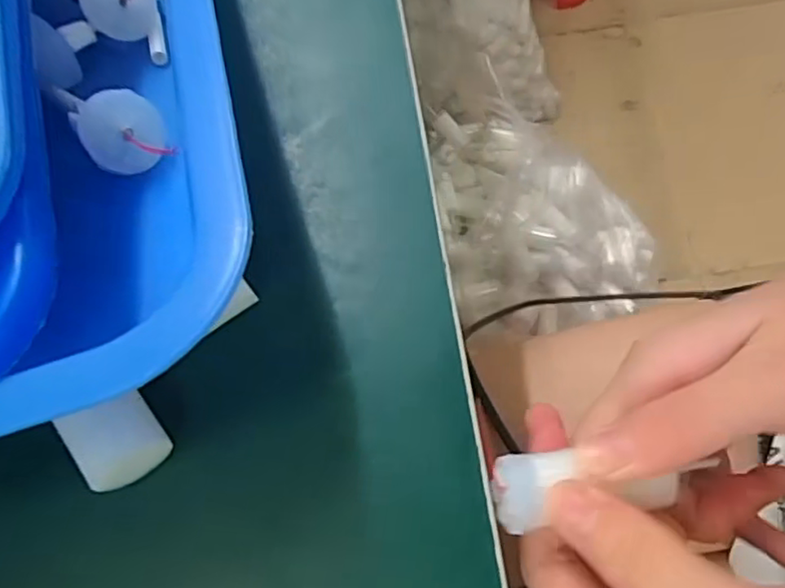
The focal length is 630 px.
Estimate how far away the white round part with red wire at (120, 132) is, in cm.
17.3
